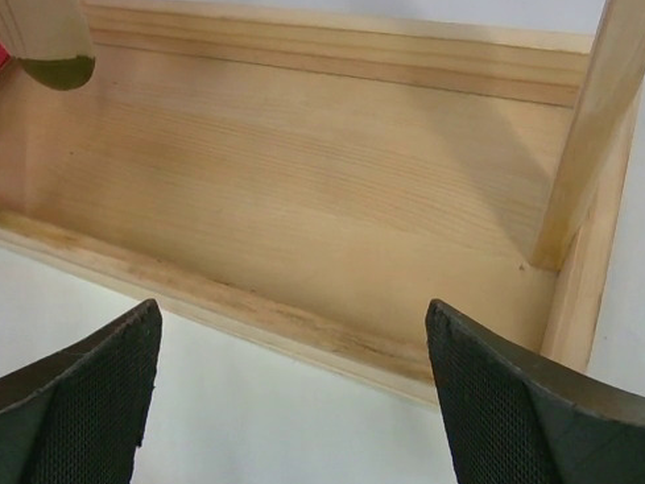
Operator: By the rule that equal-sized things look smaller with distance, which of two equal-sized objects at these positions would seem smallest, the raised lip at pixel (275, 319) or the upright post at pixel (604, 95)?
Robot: the raised lip
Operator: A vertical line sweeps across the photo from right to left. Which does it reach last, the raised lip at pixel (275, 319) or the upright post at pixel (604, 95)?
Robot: the raised lip
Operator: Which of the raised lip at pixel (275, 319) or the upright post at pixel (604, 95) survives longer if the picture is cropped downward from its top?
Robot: the raised lip
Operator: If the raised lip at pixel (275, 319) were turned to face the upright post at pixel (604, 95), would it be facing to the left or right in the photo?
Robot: right
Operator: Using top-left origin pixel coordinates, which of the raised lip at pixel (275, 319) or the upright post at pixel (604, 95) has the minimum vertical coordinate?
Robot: the upright post
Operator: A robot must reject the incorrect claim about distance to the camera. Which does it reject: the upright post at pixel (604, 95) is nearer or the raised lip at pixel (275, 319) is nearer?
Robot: the raised lip is nearer
